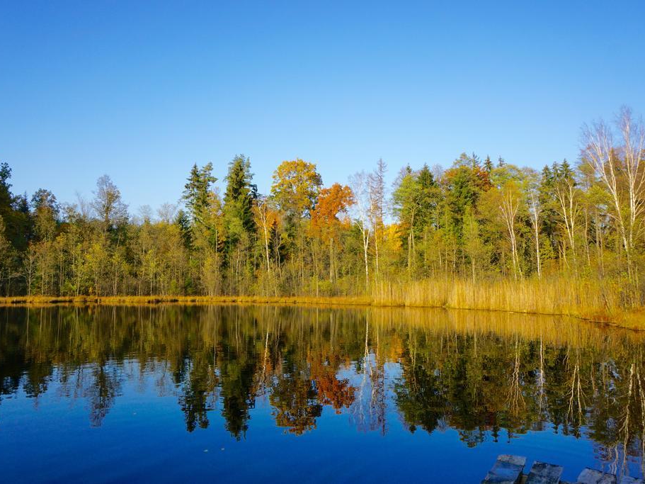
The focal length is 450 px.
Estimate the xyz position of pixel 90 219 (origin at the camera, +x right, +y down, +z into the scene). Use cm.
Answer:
(-2938, -286, 5634)

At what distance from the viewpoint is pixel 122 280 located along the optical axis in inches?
1957

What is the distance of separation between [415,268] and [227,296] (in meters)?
19.3

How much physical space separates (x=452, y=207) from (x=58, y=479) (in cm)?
4930

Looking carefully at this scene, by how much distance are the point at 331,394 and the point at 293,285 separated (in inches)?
1409

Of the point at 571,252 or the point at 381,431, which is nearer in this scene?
the point at 381,431

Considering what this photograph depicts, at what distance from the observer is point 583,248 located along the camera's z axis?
125 feet

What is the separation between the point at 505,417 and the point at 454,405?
984 millimetres

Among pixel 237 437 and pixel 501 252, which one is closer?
pixel 237 437

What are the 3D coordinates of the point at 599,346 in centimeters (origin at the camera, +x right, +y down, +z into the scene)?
(950, 360, 1583)

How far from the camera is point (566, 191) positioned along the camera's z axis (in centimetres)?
4510

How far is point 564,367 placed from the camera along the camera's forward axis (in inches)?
509

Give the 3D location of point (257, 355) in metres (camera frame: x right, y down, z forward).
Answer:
(-2.19, 3.80, 15.10)

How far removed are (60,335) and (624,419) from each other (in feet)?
68.5

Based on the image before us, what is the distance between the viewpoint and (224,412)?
29.5ft

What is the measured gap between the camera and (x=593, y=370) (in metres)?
12.4

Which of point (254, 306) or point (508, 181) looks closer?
point (254, 306)

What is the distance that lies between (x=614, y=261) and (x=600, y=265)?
1.95ft

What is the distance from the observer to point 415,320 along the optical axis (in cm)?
2573

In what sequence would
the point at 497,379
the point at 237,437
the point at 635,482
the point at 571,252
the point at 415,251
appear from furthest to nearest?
the point at 415,251, the point at 571,252, the point at 497,379, the point at 237,437, the point at 635,482

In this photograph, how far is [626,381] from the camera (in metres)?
11.2

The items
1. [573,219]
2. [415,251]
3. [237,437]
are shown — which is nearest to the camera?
[237,437]

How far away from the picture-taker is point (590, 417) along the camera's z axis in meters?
8.60
